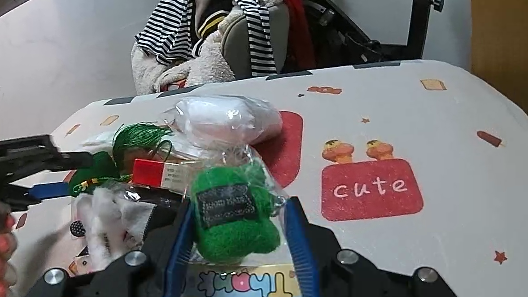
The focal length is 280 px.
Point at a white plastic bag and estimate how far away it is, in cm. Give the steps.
Location: (216, 123)
Opposite edges: (221, 95), (221, 149)
Apparent span = 149 - 95 = 54 px
Physical span ~ 5.7 cm
Depth = focal length * physical span / apparent span = 280 * 5.7 / 54 = 29.6 cm
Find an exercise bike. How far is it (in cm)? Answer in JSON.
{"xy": [336, 36], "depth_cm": 104.1}
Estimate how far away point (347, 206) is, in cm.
22.3
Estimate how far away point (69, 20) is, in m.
0.93
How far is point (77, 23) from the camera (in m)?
0.96
